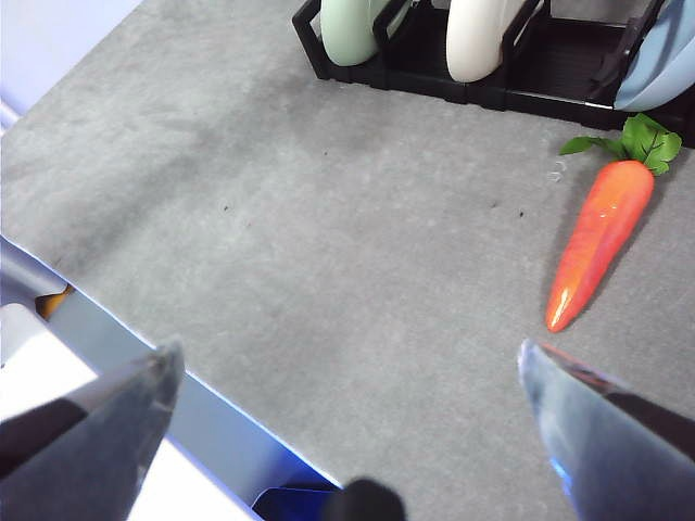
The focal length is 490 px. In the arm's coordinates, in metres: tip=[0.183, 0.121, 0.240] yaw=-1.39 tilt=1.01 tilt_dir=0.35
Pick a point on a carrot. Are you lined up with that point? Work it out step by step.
Carrot: at (616, 201)
Going straight down, the gripper lands at: (446, 499)
Offset right in the picture ≈ 0.145 m
Offset up in the picture ≈ 0.180 m
Picture right, in the arm's axes = (cos(yaw), sin(yaw)) = (cos(-1.39), sin(-1.39)) = (0.180, -0.984)
Picture up, in the arm's axes = (-sin(yaw), cos(yaw)) = (0.984, 0.180)
Move = offset right × picture right + offset up × picture up = 0.145 × (0.180, -0.984) + 0.180 × (0.984, 0.180) = (0.203, -0.110) m
Goal = tip + move = (0.183, 0.121) + (0.203, -0.110) = (0.386, 0.011) m
Length of the move = √(0.203² + (-0.110)²) = 0.231 m
Lined up (within 0.02 m)? 0.231 ≥ 0.02, so no
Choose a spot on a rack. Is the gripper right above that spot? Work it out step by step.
Rack: at (563, 67)
Going straight down, the gripper lands at: (446, 499)
Offset right in the picture ≈ 0.151 m
Offset up in the picture ≈ 0.363 m
Picture right, in the arm's axes = (cos(yaw), sin(yaw)) = (cos(-1.39), sin(-1.39)) = (0.180, -0.984)
Picture up, in the arm's axes = (-sin(yaw), cos(yaw)) = (0.984, 0.180)
Move = offset right × picture right + offset up × picture up = 0.151 × (0.180, -0.984) + 0.363 × (0.984, 0.180) = (0.384, -0.083) m
Goal = tip + move = (0.183, 0.121) + (0.384, -0.083) = (0.567, 0.038) m
Length of the move = √(0.384² + (-0.083)²) = 0.393 m
Lined up (within 0.02 m)? 0.393 ≥ 0.02, so no
